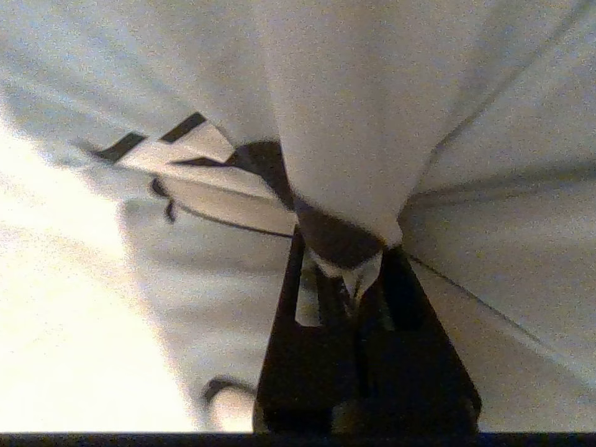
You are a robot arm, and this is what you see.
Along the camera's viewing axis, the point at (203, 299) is 21.7 centimetres out.
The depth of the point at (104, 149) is 23.1 centimetres.
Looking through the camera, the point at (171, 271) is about 23.1 centimetres away.
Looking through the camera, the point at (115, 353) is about 27.2 centimetres away.
